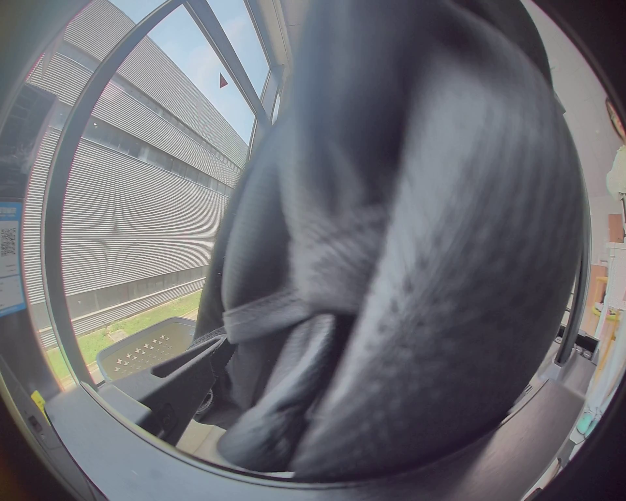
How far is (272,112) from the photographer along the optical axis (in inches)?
56.27

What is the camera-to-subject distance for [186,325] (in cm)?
52.8
